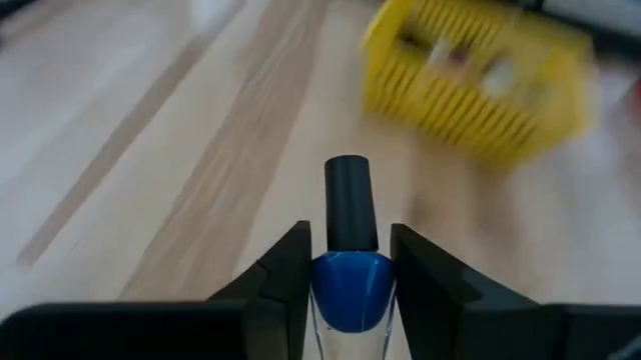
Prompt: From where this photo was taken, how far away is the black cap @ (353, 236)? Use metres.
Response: I'd estimate 0.091 metres.

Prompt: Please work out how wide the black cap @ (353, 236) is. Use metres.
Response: Just about 0.014 metres.

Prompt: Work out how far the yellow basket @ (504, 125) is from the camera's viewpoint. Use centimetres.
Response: 22.8 centimetres, roughly.

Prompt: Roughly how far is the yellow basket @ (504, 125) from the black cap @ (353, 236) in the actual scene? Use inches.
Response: Approximately 7.5 inches.

